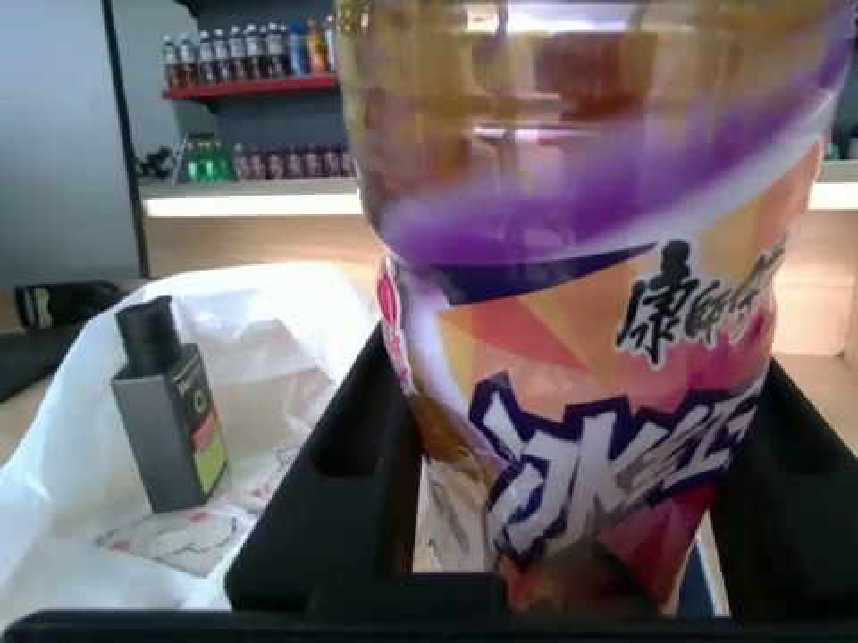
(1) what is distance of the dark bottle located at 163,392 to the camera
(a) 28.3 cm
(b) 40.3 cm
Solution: b
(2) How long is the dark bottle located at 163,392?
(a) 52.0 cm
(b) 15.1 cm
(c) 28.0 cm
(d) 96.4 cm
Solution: b
